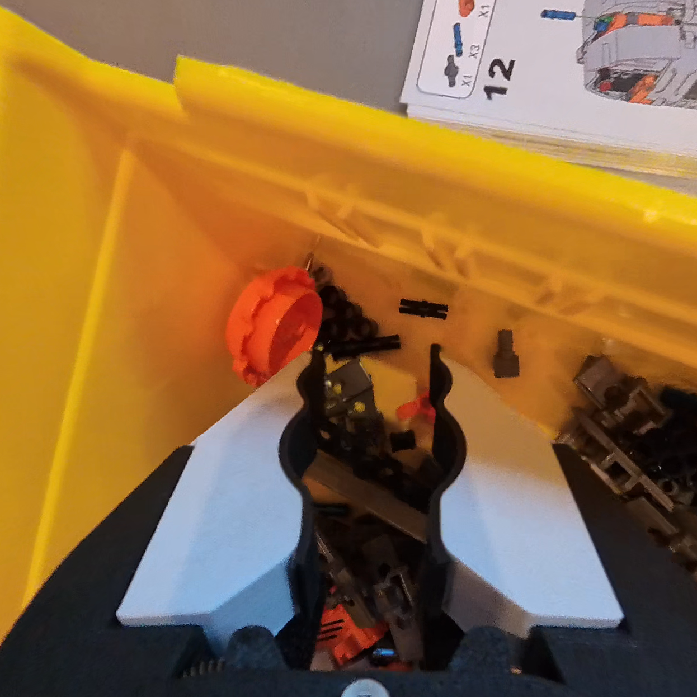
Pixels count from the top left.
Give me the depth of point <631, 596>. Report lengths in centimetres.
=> Its depth is about 5.8 centimetres.
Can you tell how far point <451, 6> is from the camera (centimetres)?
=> Point <451, 6> sits about 15.2 centimetres away.
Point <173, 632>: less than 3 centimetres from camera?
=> no
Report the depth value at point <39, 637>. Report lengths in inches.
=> Roughly 2.4 inches from the viewpoint.
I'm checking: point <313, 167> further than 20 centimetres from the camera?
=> no
